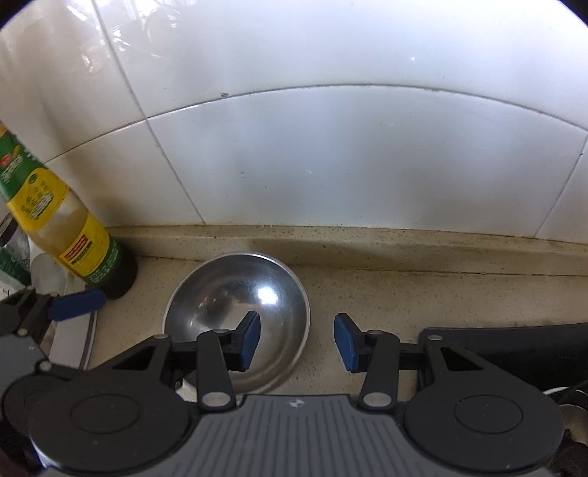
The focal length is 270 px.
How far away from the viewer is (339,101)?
5.50 inches

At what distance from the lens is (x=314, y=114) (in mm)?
150

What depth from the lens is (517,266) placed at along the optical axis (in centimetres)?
20.5

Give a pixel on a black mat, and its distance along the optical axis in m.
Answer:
(515, 352), 0.171 m

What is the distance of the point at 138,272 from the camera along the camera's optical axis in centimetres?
30.2

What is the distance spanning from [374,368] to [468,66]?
0.155 m

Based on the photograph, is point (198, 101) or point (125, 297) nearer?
point (198, 101)

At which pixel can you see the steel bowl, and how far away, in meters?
(235,312), 0.223 meters

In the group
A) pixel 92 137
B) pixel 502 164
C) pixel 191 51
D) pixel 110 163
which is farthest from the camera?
pixel 110 163

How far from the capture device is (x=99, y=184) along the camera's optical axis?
23.2cm

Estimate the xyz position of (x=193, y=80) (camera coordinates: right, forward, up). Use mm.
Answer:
(-64, 137, 109)

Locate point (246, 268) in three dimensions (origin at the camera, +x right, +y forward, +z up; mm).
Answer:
(-40, 218, -12)

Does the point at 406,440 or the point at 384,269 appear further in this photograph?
the point at 384,269

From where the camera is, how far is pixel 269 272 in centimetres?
21.2

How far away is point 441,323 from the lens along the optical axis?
20.9 centimetres

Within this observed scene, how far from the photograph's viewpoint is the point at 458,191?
17.4 centimetres

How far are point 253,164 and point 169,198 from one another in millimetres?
102

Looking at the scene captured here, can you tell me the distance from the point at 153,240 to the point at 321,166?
0.207 meters

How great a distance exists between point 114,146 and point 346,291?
24.9cm
